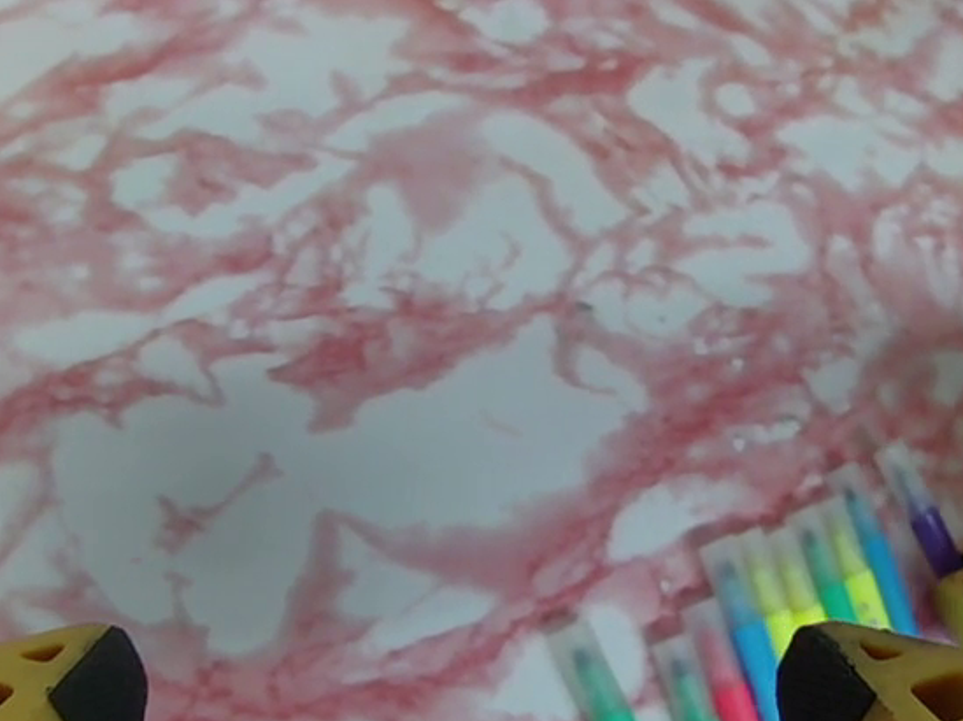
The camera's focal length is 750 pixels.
Operator: Are the gripper fingertips closer than 6.7 inches to the purple pen at (898, 469)?
Options: No | Yes
Robot: No
Operator: Which of the yellow pen at (860, 581) or the translucent tube-shaped cap at (704, 618) is nearest the gripper's fingertips?
Options: the yellow pen | the translucent tube-shaped cap
Robot: the translucent tube-shaped cap
Operator: In the photo, does the blue pen at (751, 641) appear to the left of the hand?
Options: No | Yes
Robot: No
Operator: Is the blue pen at (751, 641) still farther away than 7 inches along the line the tool tip is pointing?
Options: No | Yes
Robot: No
